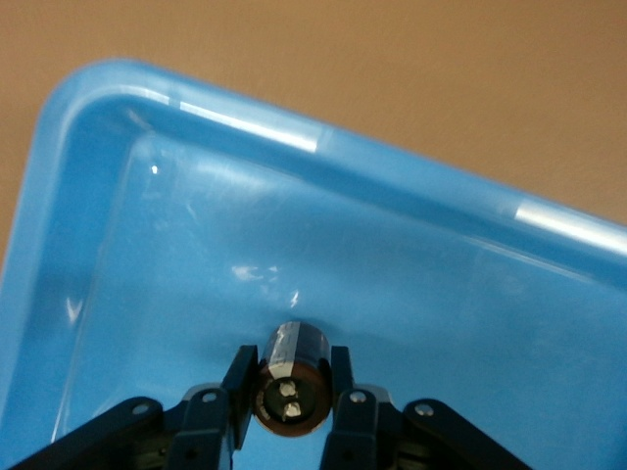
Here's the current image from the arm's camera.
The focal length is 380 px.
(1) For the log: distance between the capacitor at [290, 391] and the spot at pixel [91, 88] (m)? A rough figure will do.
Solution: My estimate is 0.14 metres.
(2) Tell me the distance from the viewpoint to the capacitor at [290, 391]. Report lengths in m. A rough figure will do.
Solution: It's about 0.13 metres away.
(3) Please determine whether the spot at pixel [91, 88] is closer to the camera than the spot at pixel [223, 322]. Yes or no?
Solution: yes
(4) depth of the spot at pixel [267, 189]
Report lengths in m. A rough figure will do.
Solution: Looks like 0.18 metres.
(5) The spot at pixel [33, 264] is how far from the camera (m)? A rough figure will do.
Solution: Close to 0.16 metres.
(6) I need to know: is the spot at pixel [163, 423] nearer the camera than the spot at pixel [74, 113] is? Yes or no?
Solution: yes
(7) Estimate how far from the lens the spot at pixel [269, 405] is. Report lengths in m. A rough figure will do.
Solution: 0.14 metres.
